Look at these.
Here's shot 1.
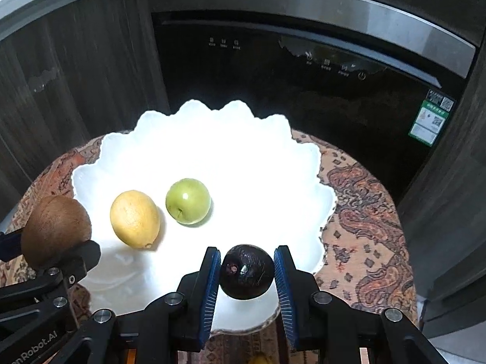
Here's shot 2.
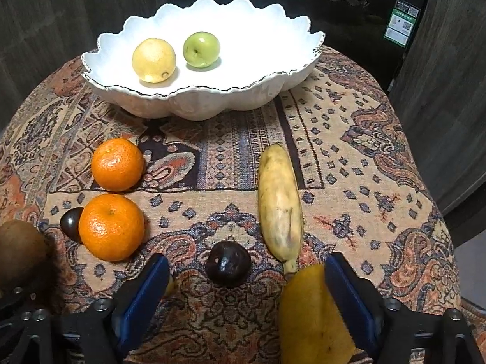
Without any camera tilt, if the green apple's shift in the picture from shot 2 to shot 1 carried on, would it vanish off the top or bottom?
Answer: bottom
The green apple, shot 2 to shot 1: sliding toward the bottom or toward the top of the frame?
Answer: toward the bottom
